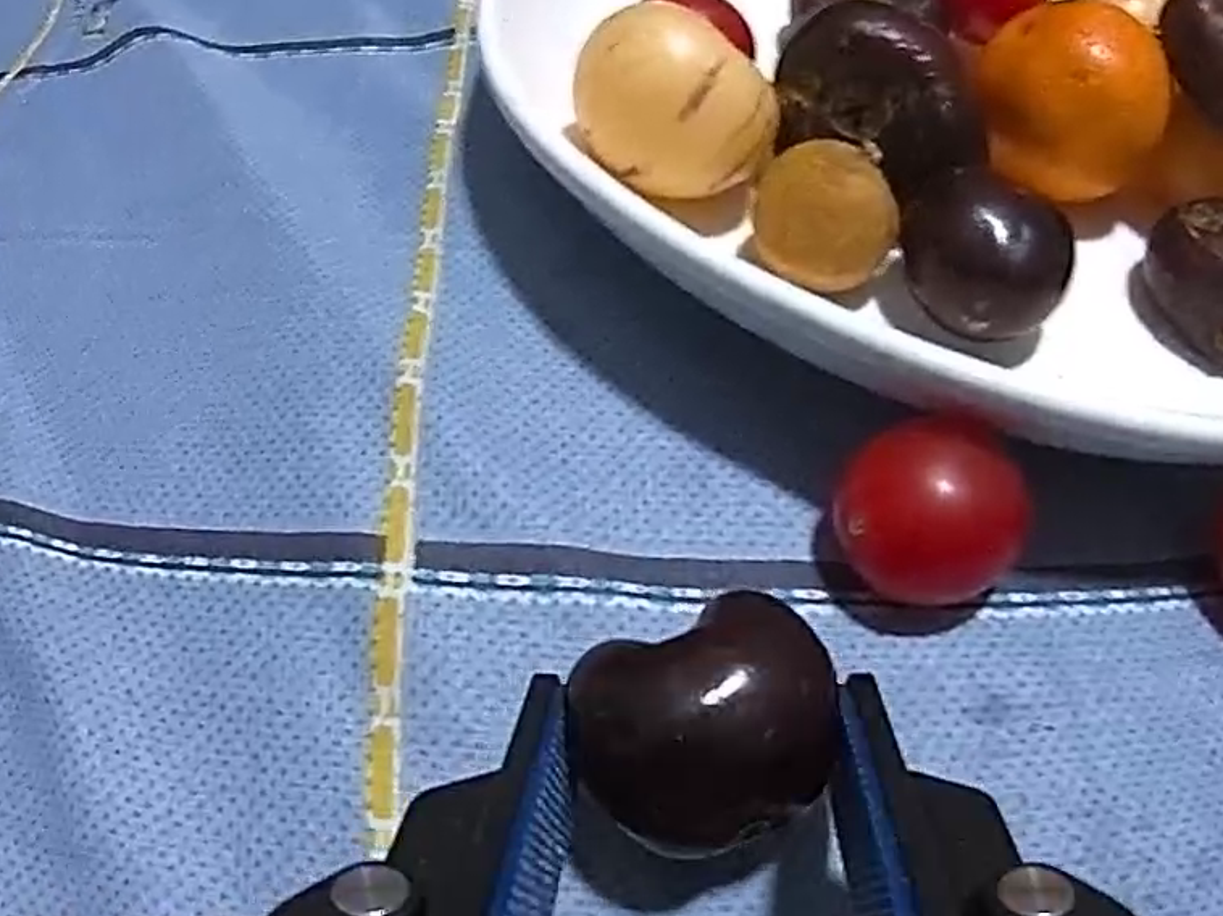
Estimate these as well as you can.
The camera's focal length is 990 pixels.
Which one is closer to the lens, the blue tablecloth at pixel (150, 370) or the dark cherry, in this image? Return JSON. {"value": "dark cherry"}
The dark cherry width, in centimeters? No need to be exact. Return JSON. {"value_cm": 3}
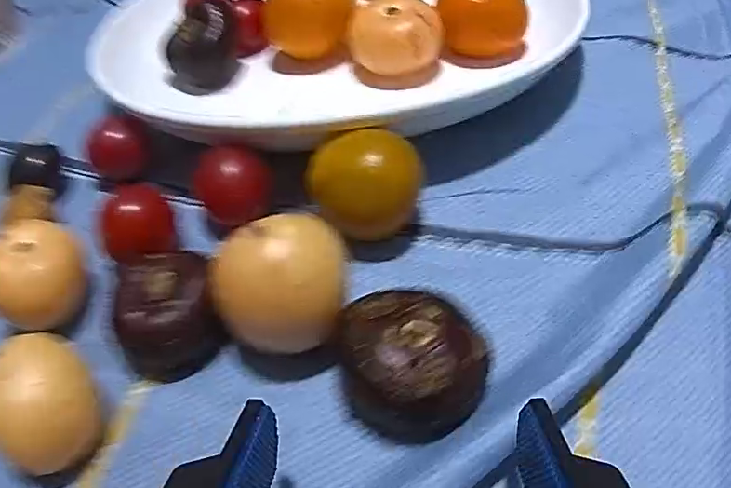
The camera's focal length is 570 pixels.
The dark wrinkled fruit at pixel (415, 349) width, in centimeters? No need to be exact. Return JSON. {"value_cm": 4}
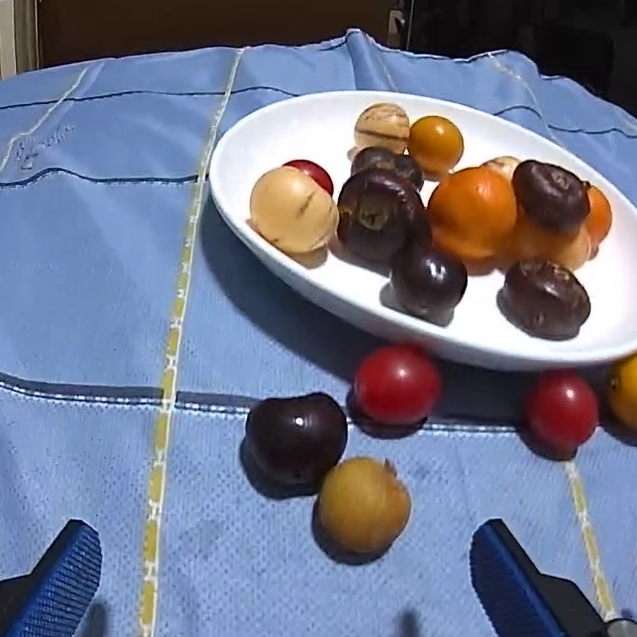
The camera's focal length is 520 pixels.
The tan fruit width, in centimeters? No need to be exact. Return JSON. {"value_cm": 3}
